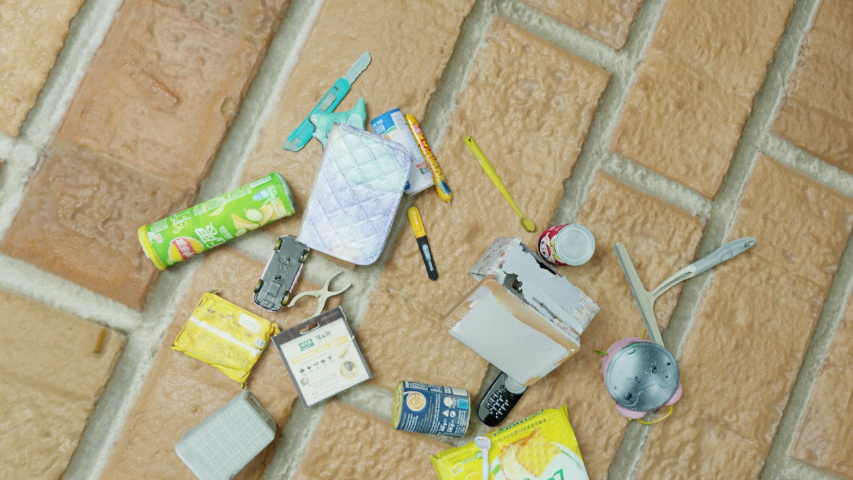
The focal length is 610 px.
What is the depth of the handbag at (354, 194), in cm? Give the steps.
Edges: (375, 135), (334, 257)
Actual size ≈ 19.4 cm
Size in the image = √((375 − 334)² + (257 − 135)²) = 129 px
Depth = focal length × actual size / size in the image = 610 × 19.4 / 129 = 91.7 cm
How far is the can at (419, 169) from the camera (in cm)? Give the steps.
Edges: (382, 113), (421, 191)
Actual size ≈ 13.8 cm
Size in the image = √((421 − 382)² + (191 − 113)²) = 87 px
Depth = focal length × actual size / size in the image = 610 × 13.8 / 87 = 96.8 cm
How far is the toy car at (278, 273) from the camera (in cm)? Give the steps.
Edges: (296, 237), (265, 309)
Actual size ≈ 12.1 cm
Size in the image = √((296 − 265)² + (309 − 237)²) = 78 px
Depth = focal length × actual size / size in the image = 610 × 12.1 / 78 = 94.6 cm
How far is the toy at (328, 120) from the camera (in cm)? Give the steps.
Edges: (312, 134), (366, 115)
Actual size ≈ 9.0 cm
Size in the image = √((366 − 312)² + (134 − 115)²) = 57 px
Depth = focal length × actual size / size in the image = 610 × 9.0 / 57 = 96.3 cm
